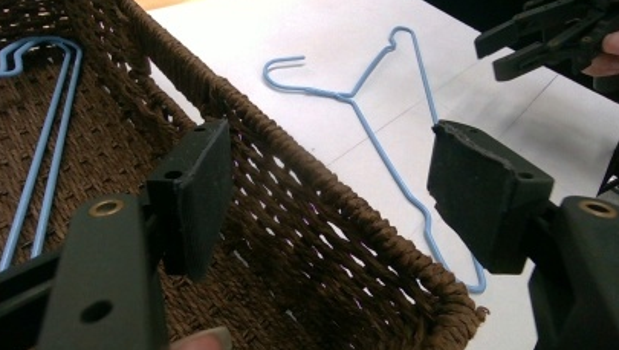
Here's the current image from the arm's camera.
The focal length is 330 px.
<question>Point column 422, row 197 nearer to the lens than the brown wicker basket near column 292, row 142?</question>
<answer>No</answer>
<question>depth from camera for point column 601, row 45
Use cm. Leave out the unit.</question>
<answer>27.6</answer>
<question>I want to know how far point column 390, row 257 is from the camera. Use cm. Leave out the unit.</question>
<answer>12.0</answer>
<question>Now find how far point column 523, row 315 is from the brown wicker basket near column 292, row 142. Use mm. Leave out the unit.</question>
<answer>223</answer>
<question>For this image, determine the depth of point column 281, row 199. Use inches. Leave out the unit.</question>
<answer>6.3</answer>
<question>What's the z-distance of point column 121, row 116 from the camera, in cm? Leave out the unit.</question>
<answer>27.8</answer>
